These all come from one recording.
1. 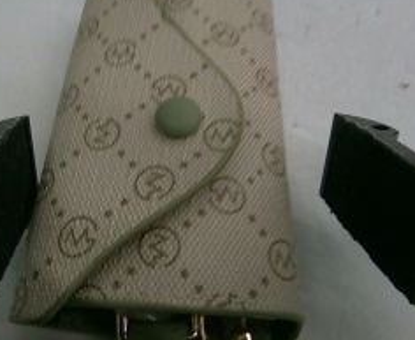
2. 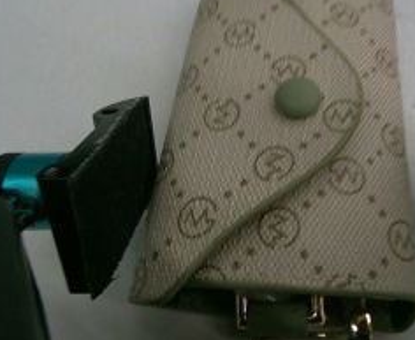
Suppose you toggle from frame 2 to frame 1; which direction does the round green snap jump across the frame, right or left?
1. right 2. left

2

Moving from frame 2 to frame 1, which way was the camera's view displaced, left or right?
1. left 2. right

2

